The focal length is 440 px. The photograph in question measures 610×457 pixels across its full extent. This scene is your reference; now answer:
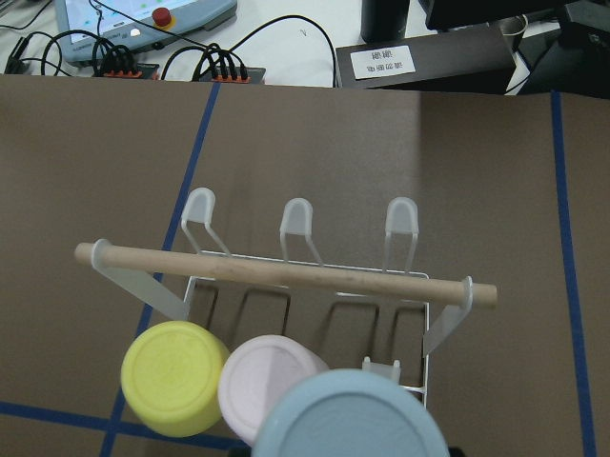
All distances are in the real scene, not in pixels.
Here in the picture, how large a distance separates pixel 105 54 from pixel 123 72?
1.36 inches

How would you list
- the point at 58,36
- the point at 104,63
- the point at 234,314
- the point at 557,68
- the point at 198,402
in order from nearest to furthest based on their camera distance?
the point at 198,402 → the point at 234,314 → the point at 557,68 → the point at 104,63 → the point at 58,36

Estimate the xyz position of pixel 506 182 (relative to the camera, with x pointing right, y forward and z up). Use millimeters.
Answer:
(210, 462, 47)

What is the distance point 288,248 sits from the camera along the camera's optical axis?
451mm

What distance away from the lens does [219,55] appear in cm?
62.7

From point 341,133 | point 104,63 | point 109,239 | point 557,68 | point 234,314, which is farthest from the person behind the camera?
point 104,63

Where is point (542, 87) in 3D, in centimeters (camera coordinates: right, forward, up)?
(31.4, 58.4, 18.6)

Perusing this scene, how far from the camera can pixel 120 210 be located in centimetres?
48.7

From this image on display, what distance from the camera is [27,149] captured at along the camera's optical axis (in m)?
0.536

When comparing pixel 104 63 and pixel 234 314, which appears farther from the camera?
pixel 104 63

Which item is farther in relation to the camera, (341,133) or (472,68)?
(472,68)

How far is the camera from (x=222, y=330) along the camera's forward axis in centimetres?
41.9

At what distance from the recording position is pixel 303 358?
250 millimetres

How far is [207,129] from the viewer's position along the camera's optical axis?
1.724 ft

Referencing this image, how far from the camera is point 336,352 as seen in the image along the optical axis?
0.401 meters

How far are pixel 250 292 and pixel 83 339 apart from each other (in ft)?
0.551

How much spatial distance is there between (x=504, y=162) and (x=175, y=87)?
1.318 ft

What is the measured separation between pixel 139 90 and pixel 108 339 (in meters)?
0.313

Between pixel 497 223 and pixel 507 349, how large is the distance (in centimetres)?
12.5

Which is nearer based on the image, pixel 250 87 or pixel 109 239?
pixel 109 239

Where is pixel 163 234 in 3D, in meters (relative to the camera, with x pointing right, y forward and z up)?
(-0.152, 0.470, -0.008)

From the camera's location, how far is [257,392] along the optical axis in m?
0.241

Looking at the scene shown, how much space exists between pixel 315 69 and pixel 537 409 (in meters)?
0.541
